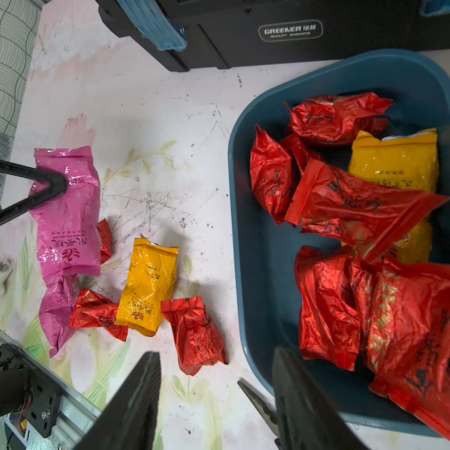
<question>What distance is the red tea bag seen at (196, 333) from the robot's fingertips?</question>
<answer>192 millimetres, roughly.</answer>
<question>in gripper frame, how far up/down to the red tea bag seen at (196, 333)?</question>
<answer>The up/down offset of the red tea bag seen at (196, 333) from the tool axis, in the end effector's frame, is 138 millimetres down.</answer>
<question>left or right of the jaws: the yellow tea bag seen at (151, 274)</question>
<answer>Looks like left.</answer>
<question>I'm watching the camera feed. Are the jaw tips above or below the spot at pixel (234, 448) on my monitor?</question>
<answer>The jaw tips appear above the spot at pixel (234, 448) in the picture.</answer>
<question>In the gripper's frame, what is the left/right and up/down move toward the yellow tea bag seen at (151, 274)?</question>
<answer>It's 77 millimetres left and 101 millimetres down in the gripper's frame.</answer>
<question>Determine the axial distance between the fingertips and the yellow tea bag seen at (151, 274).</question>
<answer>Approx. 181 millimetres.</answer>
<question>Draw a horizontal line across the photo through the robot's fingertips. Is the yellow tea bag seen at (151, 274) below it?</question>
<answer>No.</answer>
